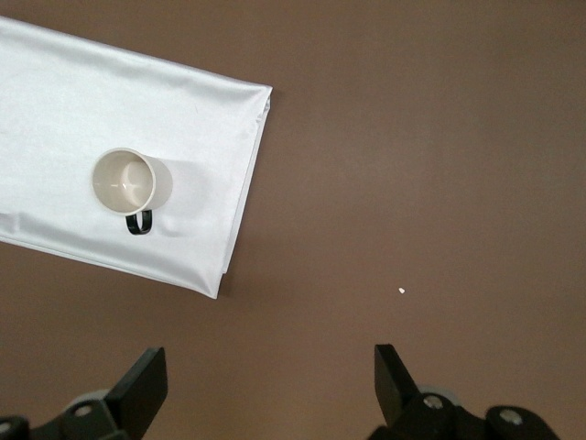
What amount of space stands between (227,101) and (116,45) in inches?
7.92

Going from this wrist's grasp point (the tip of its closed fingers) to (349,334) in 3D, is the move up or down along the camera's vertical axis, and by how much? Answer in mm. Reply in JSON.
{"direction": "down", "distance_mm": 129}

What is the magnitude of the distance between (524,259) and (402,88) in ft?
1.14

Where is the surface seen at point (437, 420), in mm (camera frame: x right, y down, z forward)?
(39, 54, 96)

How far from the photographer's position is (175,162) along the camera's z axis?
574 millimetres

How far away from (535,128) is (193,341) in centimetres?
66.3

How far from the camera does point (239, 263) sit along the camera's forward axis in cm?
58.7

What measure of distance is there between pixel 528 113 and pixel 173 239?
61.4cm

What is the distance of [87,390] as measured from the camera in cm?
60.2

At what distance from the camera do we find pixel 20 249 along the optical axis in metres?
0.59

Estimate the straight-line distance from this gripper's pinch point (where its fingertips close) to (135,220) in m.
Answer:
0.42

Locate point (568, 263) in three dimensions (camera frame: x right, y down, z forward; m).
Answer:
(0.454, 0.070, 0.583)

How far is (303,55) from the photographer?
0.56 m

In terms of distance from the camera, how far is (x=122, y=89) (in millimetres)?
565

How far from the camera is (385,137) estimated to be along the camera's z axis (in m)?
0.57

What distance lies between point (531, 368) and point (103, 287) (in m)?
0.74

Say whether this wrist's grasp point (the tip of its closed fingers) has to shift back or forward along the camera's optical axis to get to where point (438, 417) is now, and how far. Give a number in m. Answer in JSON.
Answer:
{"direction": "back", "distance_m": 0.066}

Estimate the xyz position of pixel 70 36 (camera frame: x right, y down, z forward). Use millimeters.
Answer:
(-360, -296, 561)

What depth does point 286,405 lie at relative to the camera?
1.971ft

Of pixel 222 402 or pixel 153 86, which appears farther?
pixel 222 402

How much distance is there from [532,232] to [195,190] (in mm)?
559

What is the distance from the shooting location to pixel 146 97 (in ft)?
1.86

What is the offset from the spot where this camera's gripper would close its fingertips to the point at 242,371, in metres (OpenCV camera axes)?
(-0.079, 0.194, 0.434)
